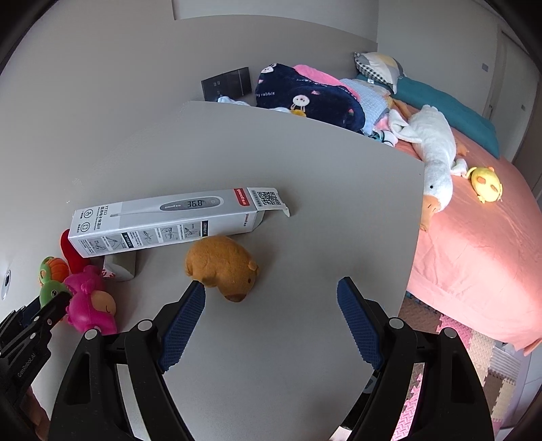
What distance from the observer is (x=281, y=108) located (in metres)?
0.379

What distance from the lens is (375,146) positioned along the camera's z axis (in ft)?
0.792

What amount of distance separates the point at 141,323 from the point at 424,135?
99.7cm

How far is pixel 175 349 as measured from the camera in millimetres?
70

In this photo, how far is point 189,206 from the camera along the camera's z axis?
0.133m

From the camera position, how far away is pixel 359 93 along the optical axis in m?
0.703

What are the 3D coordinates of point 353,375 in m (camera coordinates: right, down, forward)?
(0.051, 0.091, 0.098)

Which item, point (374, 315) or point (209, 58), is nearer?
point (374, 315)

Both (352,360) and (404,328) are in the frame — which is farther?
(352,360)

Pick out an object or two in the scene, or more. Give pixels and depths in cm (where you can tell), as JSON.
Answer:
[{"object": "white goose plush", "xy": [433, 153], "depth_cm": 58.1}, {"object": "white thermometer box", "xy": [169, 217], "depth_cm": 12.3}, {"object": "brown plush animal", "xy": [221, 268], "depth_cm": 11.9}, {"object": "pink bed", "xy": [481, 254]}]

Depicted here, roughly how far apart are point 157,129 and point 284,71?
0.372 meters

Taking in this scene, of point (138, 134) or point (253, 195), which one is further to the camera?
point (138, 134)

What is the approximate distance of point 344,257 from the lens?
149mm

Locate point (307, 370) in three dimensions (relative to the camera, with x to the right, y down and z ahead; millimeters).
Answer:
(22, 86, 104)

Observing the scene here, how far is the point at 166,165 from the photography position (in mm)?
232

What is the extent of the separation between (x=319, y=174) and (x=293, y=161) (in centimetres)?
3.4

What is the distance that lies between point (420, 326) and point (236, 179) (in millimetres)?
1022

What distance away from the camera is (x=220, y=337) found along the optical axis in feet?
0.387
